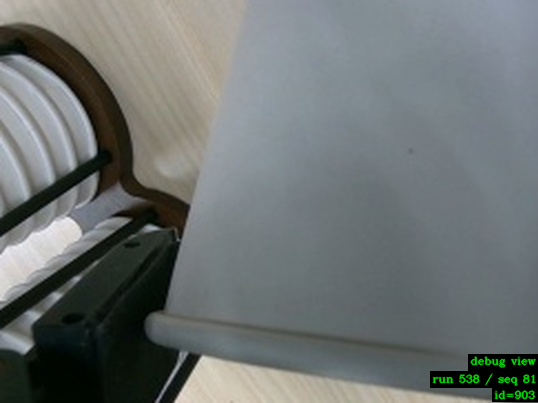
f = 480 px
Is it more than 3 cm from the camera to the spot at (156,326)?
yes
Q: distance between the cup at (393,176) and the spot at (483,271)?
1.7 cm
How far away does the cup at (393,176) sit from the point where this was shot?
6.2 cm
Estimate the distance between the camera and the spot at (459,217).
5.9 cm
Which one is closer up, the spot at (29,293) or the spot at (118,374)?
the spot at (118,374)
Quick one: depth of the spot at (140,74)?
23.7 cm
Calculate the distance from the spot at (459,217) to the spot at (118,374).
5.2 cm
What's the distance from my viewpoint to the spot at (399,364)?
5.5 cm
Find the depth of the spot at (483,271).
5.7 cm
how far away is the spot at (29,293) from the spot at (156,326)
15.6 cm
